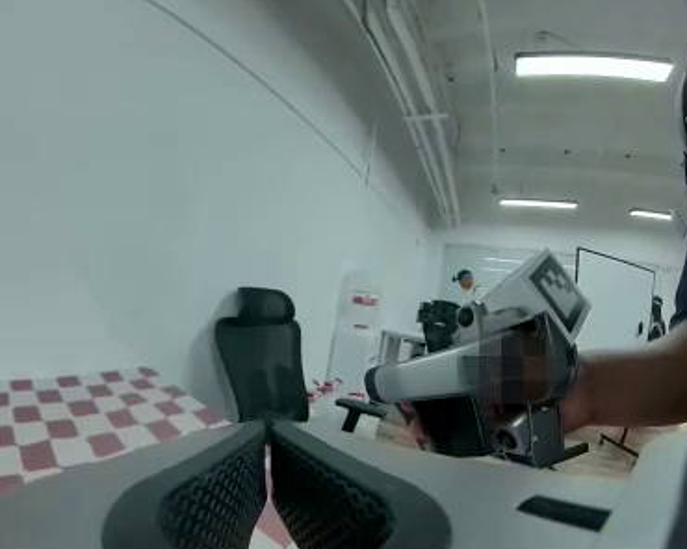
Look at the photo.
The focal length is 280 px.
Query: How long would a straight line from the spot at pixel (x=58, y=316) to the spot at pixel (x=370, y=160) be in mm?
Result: 2571mm
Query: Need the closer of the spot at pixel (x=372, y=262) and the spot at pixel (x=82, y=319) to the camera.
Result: the spot at pixel (x=82, y=319)
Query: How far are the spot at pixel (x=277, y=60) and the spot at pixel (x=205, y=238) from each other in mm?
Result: 1134mm
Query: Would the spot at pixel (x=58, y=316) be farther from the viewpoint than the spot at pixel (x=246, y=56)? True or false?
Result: false
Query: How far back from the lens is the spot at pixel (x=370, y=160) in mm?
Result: 2551mm
